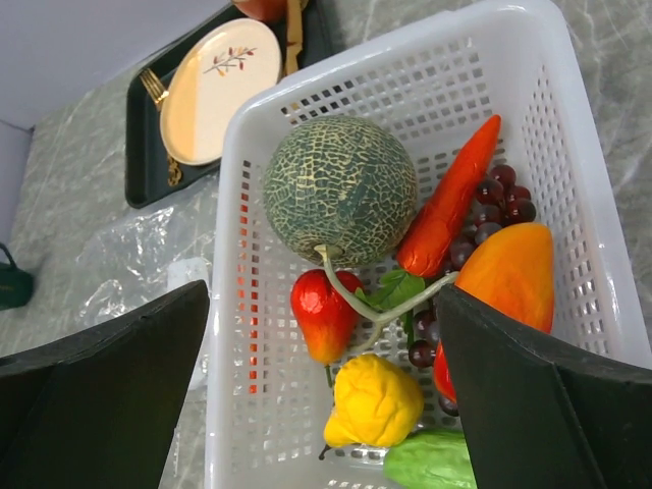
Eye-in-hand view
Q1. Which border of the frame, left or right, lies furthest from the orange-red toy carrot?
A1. Left.

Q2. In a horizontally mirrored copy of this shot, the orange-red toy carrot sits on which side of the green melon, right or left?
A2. Left.

